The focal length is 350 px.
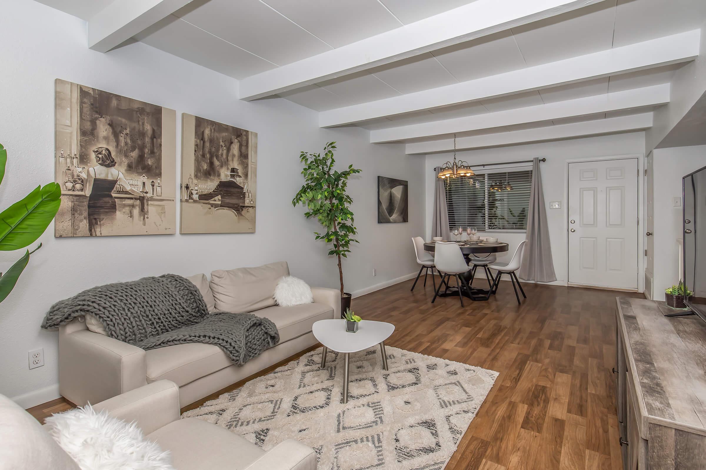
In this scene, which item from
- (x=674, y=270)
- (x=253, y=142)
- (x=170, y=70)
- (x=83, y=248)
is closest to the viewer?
(x=83, y=248)

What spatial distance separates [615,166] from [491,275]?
2521 mm

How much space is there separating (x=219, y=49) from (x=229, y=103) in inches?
22.5

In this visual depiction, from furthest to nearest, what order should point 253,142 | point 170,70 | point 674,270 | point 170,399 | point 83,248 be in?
1. point 674,270
2. point 253,142
3. point 170,70
4. point 83,248
5. point 170,399

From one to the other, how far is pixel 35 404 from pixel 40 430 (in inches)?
86.3

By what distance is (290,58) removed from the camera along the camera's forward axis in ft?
9.54

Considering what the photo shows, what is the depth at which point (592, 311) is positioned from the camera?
166 inches

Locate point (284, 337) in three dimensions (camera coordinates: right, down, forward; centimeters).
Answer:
(-52, 78, 265)

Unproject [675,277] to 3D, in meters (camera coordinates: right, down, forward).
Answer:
(3.81, 0.50, 4.14)

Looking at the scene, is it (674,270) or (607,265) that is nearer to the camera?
(674,270)

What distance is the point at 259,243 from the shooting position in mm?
3564

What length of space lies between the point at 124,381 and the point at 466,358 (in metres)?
2.34

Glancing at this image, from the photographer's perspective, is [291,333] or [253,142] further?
[253,142]

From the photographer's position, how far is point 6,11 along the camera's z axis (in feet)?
6.58

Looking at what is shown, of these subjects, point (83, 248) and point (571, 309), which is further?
point (571, 309)

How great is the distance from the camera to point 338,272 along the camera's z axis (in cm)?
466

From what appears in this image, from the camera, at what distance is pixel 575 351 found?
9.74 feet

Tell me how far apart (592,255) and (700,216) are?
166 inches

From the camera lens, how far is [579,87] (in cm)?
355

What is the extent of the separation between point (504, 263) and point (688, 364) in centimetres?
433

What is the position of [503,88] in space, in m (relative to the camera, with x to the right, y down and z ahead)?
(1.39, -1.35, 3.24)

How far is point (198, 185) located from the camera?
2961mm

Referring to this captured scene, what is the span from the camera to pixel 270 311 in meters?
2.94
